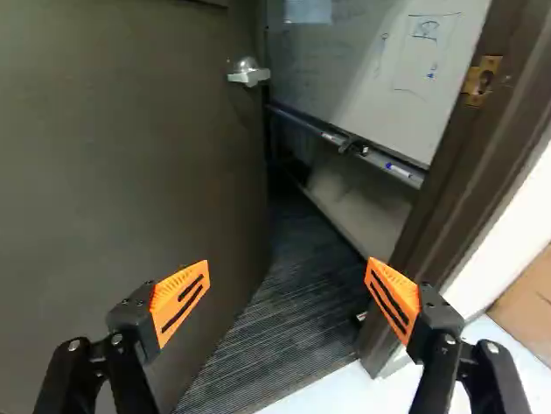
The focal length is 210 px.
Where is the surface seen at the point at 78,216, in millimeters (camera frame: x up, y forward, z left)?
(-17, 376, 348)

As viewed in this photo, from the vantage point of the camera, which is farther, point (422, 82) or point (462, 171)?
point (422, 82)

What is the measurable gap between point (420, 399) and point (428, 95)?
873mm

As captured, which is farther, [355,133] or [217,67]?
[355,133]

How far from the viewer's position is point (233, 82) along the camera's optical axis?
0.642m

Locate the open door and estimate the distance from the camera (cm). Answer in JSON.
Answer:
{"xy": [128, 172], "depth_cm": 43.5}

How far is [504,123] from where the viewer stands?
0.292 metres

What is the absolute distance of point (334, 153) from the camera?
1.496m

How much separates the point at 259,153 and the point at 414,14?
682 millimetres

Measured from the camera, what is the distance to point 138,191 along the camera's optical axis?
1.515ft

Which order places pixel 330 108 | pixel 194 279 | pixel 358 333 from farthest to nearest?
1. pixel 330 108
2. pixel 358 333
3. pixel 194 279

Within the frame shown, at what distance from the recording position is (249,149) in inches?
31.24

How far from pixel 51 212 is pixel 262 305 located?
3.148 feet

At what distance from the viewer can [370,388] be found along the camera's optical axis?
0.794m

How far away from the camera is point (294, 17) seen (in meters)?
1.360

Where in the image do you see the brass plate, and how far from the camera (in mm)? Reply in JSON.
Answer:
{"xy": [480, 80], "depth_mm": 307}

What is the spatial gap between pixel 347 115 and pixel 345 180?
1.495ft

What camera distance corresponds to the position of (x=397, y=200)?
1028mm

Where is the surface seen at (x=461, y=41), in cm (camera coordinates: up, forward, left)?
(45.9, 56.0, -51.5)
